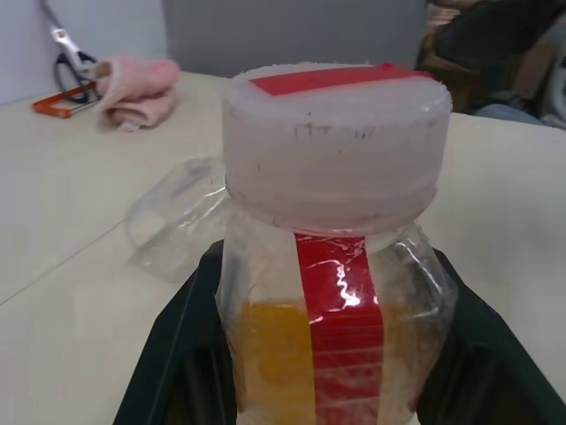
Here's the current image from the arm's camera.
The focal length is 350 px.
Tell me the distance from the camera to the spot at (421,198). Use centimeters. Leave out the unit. 6.0
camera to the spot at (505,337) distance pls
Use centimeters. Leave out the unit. 6.1
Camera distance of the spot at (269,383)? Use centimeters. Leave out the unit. 6.2
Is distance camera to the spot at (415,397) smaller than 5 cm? no
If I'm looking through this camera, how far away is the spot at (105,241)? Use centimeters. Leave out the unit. 28.9
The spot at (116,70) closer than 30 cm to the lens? no
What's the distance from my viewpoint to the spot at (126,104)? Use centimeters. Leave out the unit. 47.0
